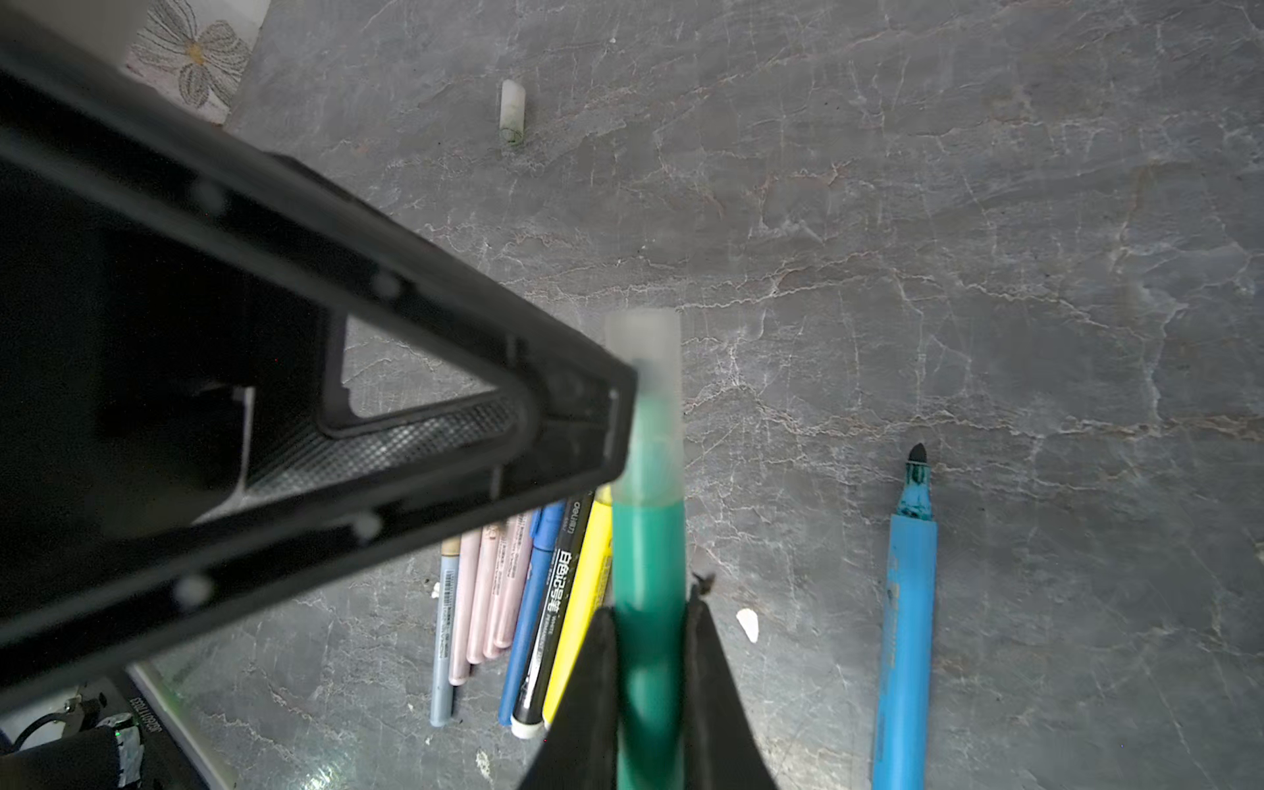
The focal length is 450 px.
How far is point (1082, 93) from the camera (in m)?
0.179
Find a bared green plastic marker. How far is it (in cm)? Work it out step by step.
Position in the image: (647, 722)
Edge pixels: (612, 550), (685, 549)
Span in the image = sqrt((685 - 612)^2 + (550 - 549)^2) = 73 px
Actual span ≈ 1.4 cm
Depth = focal length * actual span / span in the image = 450 * 1.4 / 73 = 8.6 cm
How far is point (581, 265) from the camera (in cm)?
26.2
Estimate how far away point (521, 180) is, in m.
0.295
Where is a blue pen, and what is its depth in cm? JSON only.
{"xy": [915, 533], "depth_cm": 16.1}
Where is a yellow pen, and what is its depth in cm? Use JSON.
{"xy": [594, 552], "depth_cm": 21.1}
